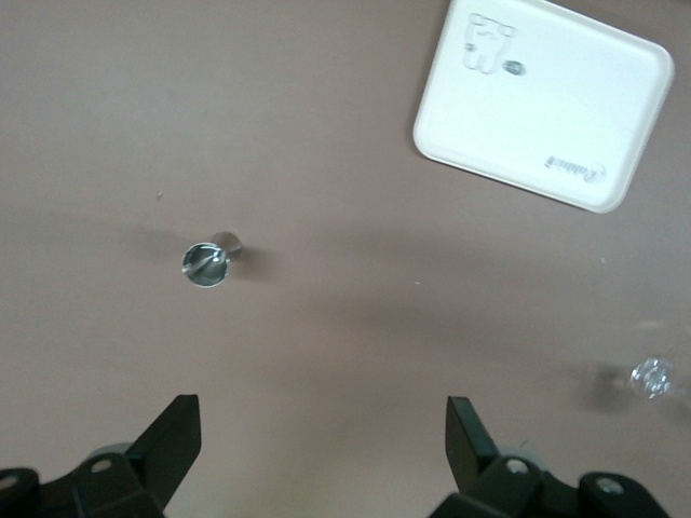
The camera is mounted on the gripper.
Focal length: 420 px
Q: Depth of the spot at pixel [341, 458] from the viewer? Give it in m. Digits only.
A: 0.626
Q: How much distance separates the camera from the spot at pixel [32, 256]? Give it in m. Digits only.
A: 0.526
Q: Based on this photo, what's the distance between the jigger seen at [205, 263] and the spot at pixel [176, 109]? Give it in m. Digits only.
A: 0.208
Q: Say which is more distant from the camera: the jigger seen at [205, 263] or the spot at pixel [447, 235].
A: spot at pixel [447, 235]
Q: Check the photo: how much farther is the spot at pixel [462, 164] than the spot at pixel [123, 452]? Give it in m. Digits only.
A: 0.433
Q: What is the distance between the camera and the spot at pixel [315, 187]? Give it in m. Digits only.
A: 0.541
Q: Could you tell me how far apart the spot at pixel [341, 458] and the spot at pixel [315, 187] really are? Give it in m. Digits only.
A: 0.401
